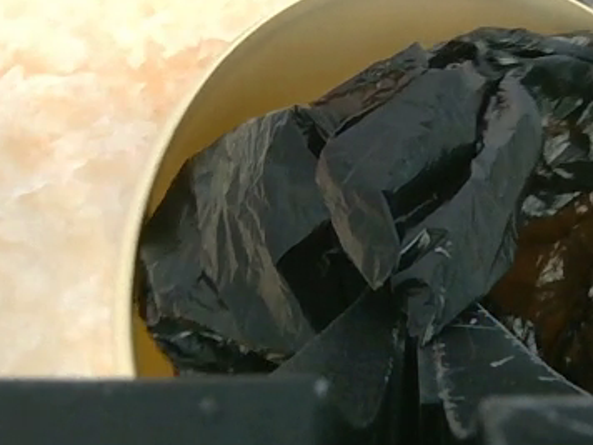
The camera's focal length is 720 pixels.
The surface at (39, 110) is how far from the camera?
45.8 cm
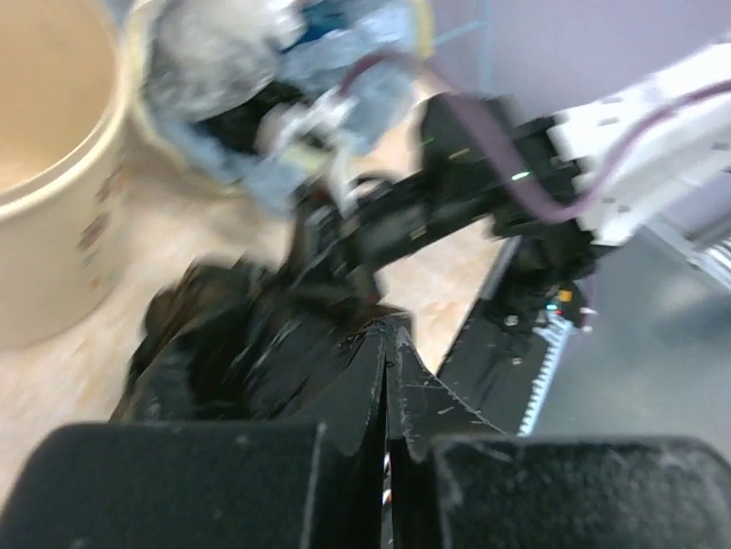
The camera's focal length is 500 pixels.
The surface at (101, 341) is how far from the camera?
47.1 cm
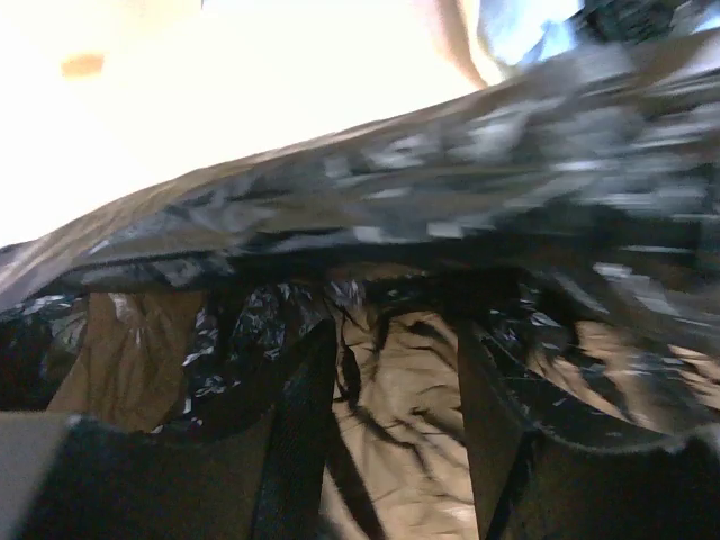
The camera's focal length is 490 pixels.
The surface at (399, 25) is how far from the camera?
24.4 cm
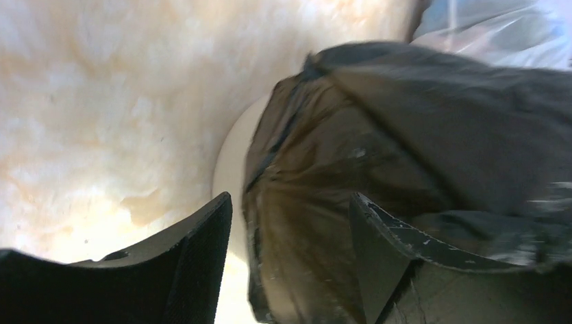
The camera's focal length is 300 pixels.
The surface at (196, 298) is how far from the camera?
9.4 cm
